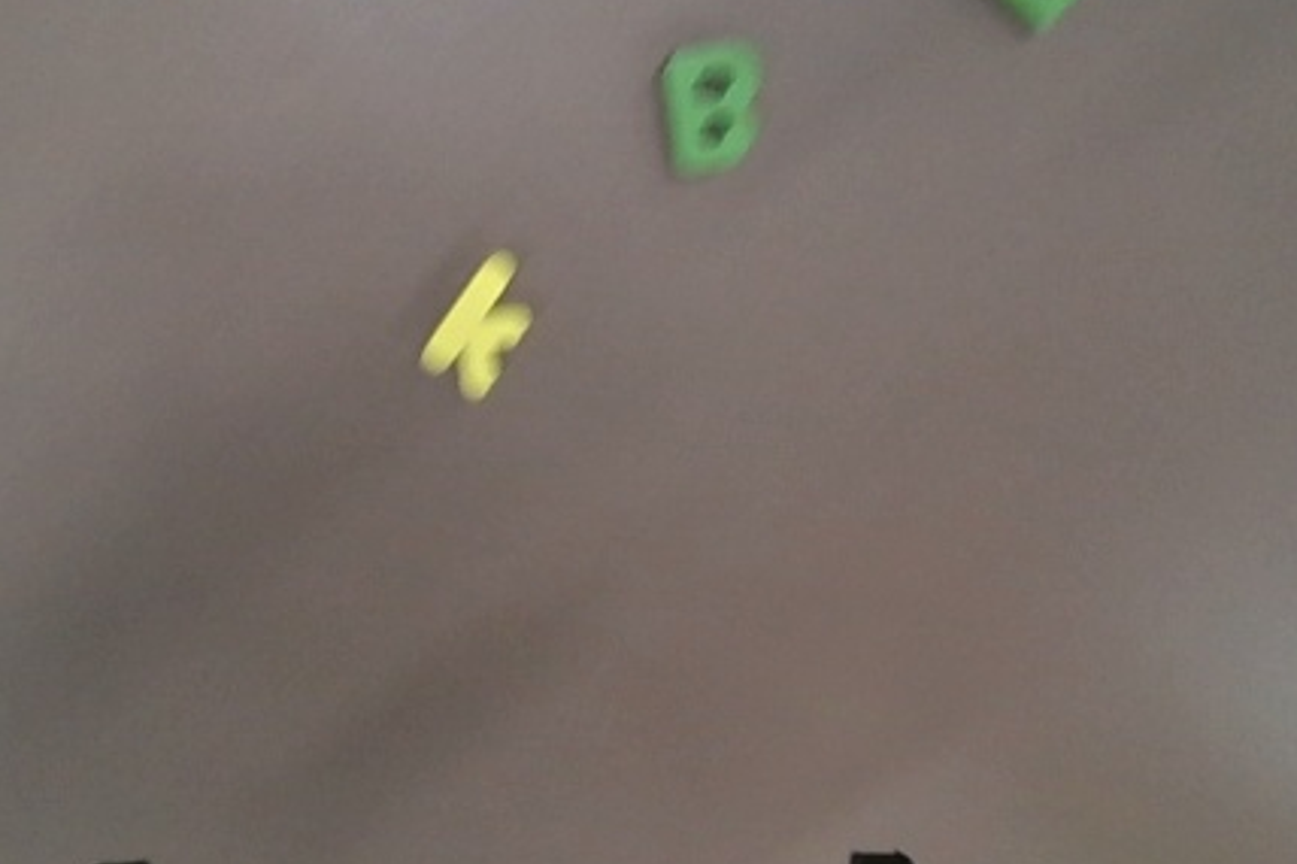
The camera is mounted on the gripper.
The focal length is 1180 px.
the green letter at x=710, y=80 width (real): 1 inch
